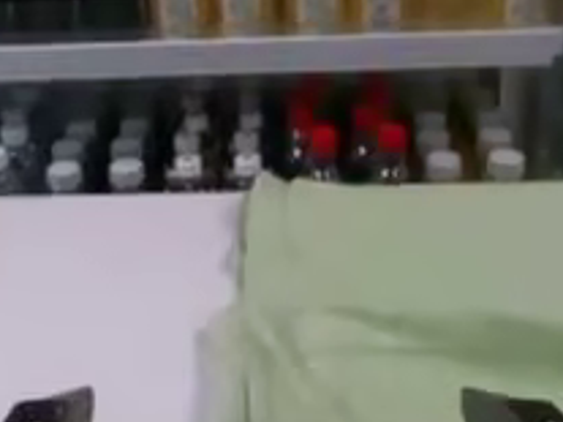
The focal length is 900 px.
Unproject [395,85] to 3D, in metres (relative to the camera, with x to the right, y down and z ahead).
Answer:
(0.146, -0.162, 1.170)

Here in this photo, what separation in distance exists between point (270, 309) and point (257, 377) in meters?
0.041

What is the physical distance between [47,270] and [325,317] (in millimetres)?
123

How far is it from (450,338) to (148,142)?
0.800m

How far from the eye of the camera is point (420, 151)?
106.0 centimetres

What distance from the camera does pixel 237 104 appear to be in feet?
3.871

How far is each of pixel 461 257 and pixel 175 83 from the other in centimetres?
87.2

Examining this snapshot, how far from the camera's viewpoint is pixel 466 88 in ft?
3.864

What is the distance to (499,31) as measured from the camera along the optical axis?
93.5 cm

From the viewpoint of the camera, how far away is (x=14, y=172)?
3.372 ft

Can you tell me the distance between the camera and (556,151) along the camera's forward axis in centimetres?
98.7

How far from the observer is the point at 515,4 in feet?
3.079

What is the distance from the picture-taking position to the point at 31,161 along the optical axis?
104.6 cm

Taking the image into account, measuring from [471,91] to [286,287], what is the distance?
0.864 metres

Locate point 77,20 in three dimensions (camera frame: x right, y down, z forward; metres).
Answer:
(-0.219, -0.204, 0.946)

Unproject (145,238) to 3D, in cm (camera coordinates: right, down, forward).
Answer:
(-6.3, 1.2, 40.8)

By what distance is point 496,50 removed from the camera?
93.5 centimetres
